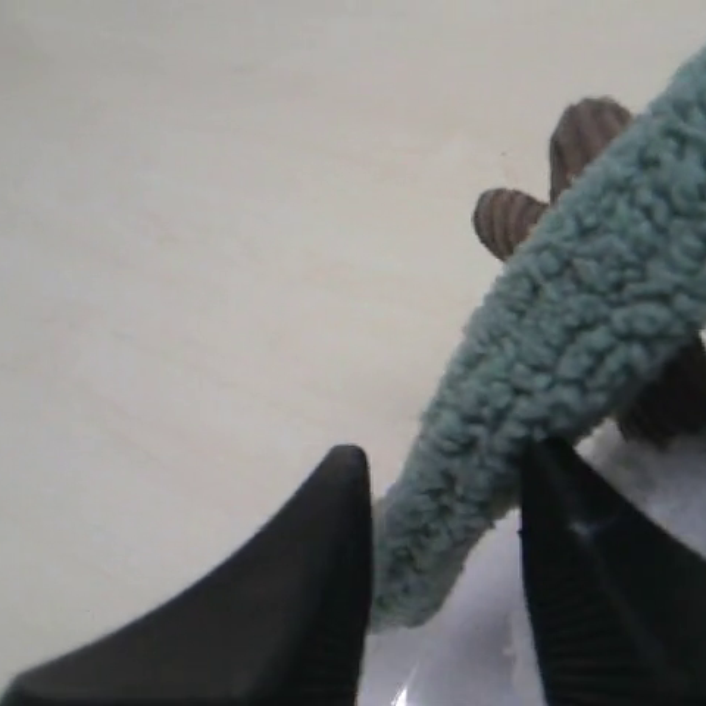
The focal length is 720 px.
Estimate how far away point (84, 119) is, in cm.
38.8
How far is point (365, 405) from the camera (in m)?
0.255
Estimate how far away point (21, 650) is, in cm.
22.3
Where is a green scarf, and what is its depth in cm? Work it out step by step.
Position in the image: (611, 280)
Edge pixels: (534, 230), (670, 358)
Span in pixels = sqrt((670 - 534)^2 + (358 - 230)^2) = 187 px
Physical span: about 2.4 cm
Depth = focal length * physical span / span in pixels = 720 * 2.4 / 187 = 9.2 cm
